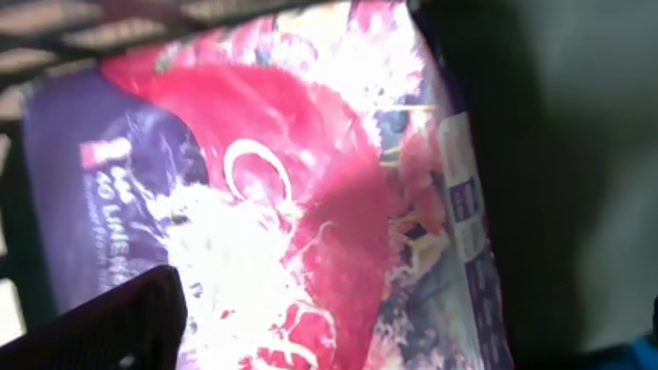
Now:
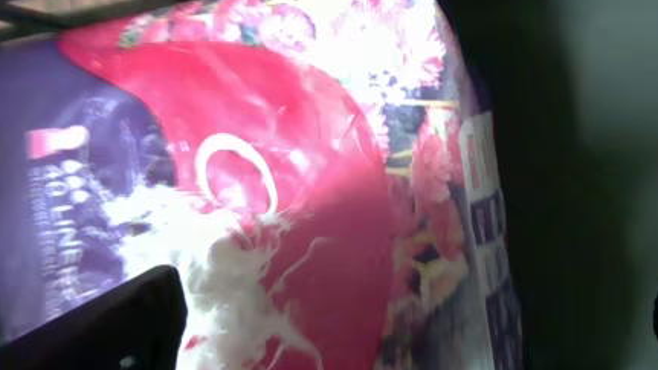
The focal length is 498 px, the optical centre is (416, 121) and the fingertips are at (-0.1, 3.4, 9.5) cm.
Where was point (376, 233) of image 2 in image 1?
[373, 215]
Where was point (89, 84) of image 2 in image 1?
[130, 103]
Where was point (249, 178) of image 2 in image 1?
[268, 175]
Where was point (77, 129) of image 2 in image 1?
[121, 141]
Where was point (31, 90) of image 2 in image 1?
[81, 111]
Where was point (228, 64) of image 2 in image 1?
[247, 83]
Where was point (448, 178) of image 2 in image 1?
[430, 168]
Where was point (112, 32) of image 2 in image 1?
[147, 59]
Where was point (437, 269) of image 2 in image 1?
[424, 243]
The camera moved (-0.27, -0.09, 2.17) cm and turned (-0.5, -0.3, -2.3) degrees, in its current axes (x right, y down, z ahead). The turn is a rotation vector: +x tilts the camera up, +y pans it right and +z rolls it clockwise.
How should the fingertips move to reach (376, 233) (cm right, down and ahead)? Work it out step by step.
In image 1: (373, 215)
Lens distortion: small
Without the rotation = (373, 215) rotated by (0.5, 0.3, 2.3) degrees = (372, 209)
Shift in y = 209 - 233 = -24 px
Pixels from centre = 209 - 121 = 88 px
Depth = (focal length · move down - pixels from centre · move ahead) / shift = (498 · (-0.09) - 88 · 2.17) / (-24) = (-44.82 - 190.96) / (-24) = -235.78 / (-24) = 9.8 cm
Right of the camera = (x - centre x) · depth / focal length = (376 - 416) · 9.8 / 498 = -0.8 cm
Down from the camera = (y - centre y) · depth / focal length = (233 - 121) · 9.8 / 498 = 2.2 cm
From the fingertips = (right, down, depth) - fingertips = (-0.8, 2.2, 9.8) - (-0.1, 3.4, 9.5) = (-0.7, -1.2, 0.3) cm
Between the fingers? maybe
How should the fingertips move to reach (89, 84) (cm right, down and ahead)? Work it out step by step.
In image 1: (130, 103)
Lens distortion: small
Without the rotation = (130, 103) rotated by (0.5, 0.3, 2.3) degrees = (134, 87)
Shift in x = 134 - 89 = 45 px
Pixels from centre = 134 - 416 = -282 px
Depth = (focal length · move right - pixels from centre · move ahead) / shift = (498 · (-0.27) - (-282) · 2.17) / 45 = (-134.46 - (-611.94)) / 45 = 477.48 / 45 = 10.6 cm
Right of the camera = (x - centre x) · depth / focal length = (89 - 416) · 10.6 / 498 = -7.0 cm
Down from the camera = (y - centre y) · depth / focal length = (84 - 121) · 10.6 / 498 = -0.8 cm
From the fingertips = (right, down, depth) - fingertips = (-7.0, -0.8, 10.6) - (-0.1, 3.4, 9.5) = (-6.9, -4.2, 1.1) cm
Between the fingers? no
